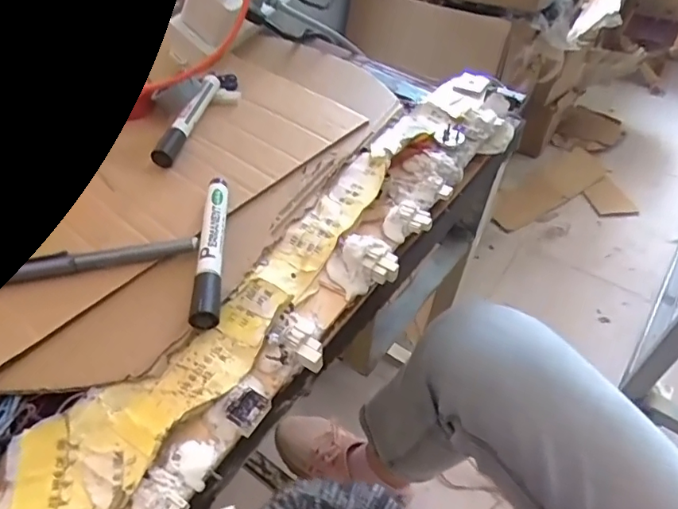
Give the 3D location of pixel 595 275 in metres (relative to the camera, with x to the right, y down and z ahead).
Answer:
(0.736, 0.060, 1.456)

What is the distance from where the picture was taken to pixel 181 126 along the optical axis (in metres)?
0.443

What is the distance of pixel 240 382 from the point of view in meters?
0.302

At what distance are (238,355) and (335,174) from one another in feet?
0.585

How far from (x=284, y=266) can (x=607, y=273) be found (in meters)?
1.349

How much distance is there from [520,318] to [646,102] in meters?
2.368

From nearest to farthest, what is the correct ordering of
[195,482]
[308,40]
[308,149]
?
[195,482], [308,149], [308,40]

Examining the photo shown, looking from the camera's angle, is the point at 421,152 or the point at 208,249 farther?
the point at 421,152

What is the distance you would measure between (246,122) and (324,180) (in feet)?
0.382

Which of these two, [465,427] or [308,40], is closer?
[465,427]

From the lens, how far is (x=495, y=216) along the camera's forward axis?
60.01 inches

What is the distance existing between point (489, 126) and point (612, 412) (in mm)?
268

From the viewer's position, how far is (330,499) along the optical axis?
10.44 inches

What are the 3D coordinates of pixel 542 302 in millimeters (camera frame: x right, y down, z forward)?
(556, 131, 1387)

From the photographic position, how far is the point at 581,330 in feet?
4.412

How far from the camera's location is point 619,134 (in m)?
1.848

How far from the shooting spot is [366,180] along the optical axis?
1.366 feet

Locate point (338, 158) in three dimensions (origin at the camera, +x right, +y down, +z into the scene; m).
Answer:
(-0.001, -0.082, 0.436)

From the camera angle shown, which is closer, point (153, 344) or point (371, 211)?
point (153, 344)

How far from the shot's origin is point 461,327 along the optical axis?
42.9 cm

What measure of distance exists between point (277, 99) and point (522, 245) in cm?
119.3

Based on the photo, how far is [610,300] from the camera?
1360 mm

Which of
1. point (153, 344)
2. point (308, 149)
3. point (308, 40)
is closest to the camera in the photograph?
point (153, 344)
